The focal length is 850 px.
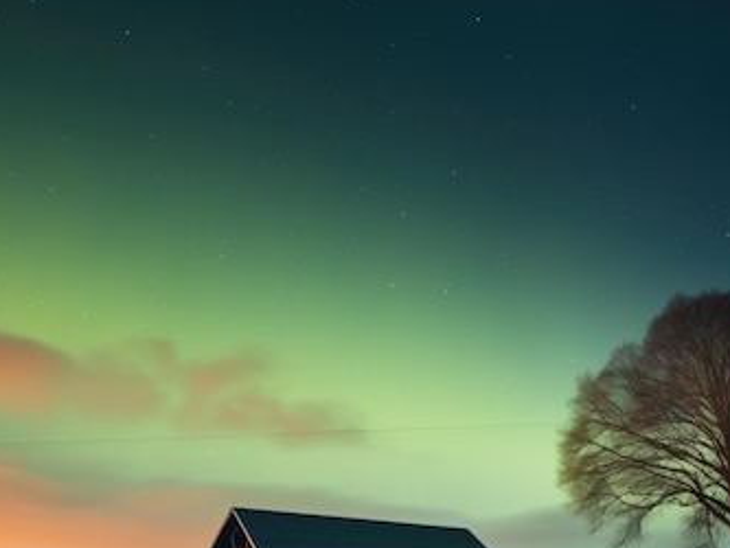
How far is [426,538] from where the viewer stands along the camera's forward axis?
149 ft

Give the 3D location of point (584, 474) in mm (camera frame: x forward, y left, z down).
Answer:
(35228, -9359, 8590)

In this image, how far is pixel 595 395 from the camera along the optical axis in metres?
35.9

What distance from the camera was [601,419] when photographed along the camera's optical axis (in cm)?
3538

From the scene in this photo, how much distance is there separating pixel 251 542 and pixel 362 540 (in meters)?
6.72

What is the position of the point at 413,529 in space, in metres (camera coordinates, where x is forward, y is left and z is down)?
(46.03, -2.70, 14.23)

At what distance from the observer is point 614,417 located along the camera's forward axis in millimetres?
35023

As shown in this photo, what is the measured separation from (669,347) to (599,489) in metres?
6.64

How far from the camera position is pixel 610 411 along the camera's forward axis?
3526cm

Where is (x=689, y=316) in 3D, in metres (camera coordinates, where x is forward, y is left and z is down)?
(34.49, -13.46, 1.82)

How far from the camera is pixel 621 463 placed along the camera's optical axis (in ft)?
113

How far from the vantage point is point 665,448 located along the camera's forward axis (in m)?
33.7

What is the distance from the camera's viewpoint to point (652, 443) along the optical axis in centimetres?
3398

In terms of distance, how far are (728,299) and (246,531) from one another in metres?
23.6

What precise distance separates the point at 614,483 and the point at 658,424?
3117mm

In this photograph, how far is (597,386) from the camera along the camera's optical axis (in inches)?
1416
